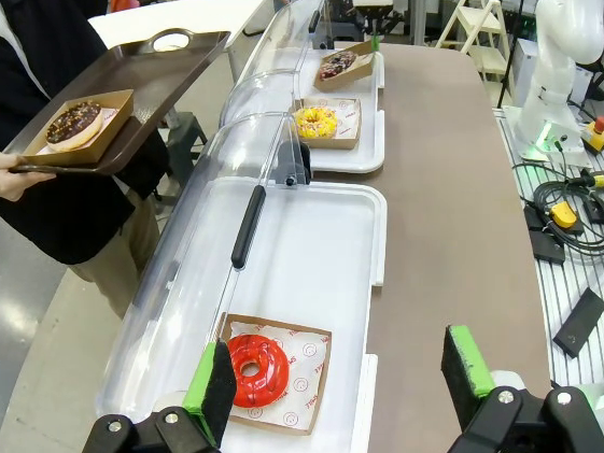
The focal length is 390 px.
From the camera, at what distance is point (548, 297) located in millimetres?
650

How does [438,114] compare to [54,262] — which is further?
[54,262]

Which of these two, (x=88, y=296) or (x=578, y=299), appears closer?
(x=578, y=299)

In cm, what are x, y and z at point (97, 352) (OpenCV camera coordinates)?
(-85.5, 52.7, 142.0)

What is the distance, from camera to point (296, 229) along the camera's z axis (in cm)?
59.8

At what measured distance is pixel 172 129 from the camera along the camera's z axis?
1.61 meters

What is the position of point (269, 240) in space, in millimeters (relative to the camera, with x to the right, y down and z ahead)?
(-49, 21, 589)

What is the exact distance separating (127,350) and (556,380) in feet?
2.18

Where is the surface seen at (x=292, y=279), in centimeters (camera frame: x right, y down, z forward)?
(-1.4, 7.4, 54.6)

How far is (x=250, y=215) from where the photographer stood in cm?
36.8

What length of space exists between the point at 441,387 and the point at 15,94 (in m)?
0.74

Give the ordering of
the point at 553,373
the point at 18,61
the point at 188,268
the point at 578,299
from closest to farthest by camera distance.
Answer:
the point at 188,268, the point at 18,61, the point at 553,373, the point at 578,299

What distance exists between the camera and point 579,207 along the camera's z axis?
76.9 centimetres

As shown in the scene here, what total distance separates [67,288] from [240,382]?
1.61m

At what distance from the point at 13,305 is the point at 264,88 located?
1.84 m

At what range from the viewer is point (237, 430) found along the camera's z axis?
0.40 metres

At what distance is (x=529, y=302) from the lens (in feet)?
1.62

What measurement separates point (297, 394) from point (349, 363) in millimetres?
75

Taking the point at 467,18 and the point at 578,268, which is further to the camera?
the point at 467,18

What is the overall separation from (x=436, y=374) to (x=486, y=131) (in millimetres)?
525

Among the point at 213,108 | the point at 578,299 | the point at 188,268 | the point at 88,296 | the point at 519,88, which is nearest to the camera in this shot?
the point at 188,268

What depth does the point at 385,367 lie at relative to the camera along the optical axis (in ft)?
1.51

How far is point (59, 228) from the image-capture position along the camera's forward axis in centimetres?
64.9
